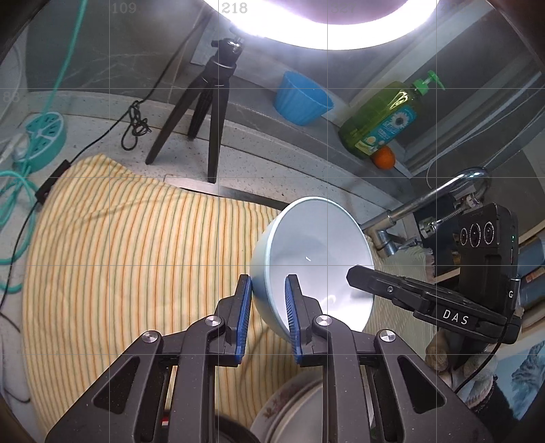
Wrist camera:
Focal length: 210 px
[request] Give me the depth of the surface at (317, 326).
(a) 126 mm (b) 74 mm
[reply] (b) 74 mm
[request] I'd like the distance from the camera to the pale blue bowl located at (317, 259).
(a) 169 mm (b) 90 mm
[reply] (a) 169 mm
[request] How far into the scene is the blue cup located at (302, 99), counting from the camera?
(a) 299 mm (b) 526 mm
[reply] (a) 299 mm
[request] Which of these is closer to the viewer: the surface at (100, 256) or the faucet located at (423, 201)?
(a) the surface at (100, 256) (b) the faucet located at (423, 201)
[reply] (a) the surface at (100, 256)
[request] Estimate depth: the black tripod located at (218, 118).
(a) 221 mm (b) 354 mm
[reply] (a) 221 mm
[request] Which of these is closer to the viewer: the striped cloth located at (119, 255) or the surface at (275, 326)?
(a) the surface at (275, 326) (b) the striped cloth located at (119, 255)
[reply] (a) the surface at (275, 326)
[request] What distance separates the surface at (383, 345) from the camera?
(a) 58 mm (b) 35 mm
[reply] (a) 58 mm
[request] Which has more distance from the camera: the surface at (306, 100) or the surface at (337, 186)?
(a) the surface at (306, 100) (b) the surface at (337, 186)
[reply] (b) the surface at (337, 186)
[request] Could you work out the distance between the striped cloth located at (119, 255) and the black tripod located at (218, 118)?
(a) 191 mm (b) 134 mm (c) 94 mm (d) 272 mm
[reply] (a) 191 mm
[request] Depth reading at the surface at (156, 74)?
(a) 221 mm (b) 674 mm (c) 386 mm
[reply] (a) 221 mm
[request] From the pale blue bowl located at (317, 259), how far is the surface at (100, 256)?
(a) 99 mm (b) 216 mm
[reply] (b) 216 mm
